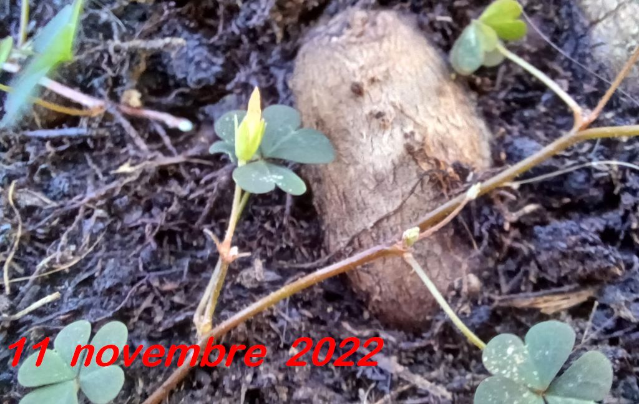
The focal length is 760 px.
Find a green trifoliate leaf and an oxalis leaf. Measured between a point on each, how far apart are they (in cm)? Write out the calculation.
Green trifoliate leaf: at (531, 354), depth ≈ 10.5 cm
Oxalis leaf: at (278, 137), depth ≈ 12.4 cm
Difference across the image ≈ 4.8 cm
Depth difference = 12.4 − 10.5 = 1.9 cm
Total distance = √(difference across the image² + depth difference²) = √(4.8² + 1.9²) = 5.2 cm
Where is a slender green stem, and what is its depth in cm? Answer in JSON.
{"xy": [219, 266], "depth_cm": 11.4}
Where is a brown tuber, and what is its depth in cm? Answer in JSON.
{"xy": [388, 150], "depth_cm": 12.6}
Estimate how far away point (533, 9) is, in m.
0.139
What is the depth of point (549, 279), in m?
0.117
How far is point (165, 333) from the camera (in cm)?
11.9
